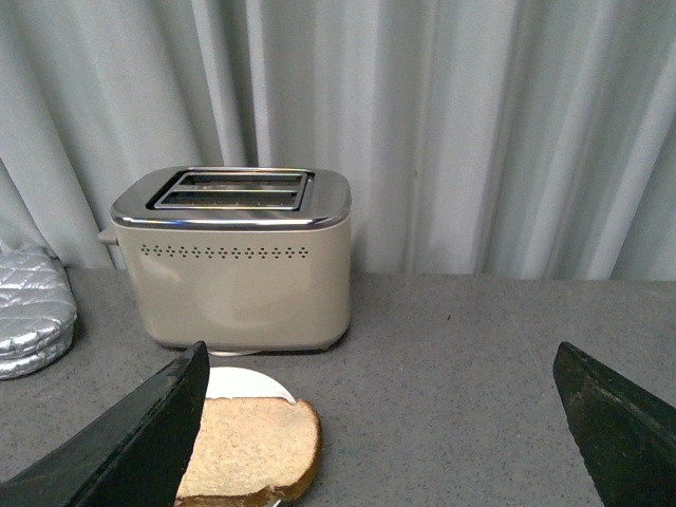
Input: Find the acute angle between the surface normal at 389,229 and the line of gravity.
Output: 90°
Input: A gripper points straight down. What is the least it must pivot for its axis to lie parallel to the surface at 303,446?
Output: 79°
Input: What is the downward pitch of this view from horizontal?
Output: 30°
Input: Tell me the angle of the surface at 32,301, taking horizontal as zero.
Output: 7°
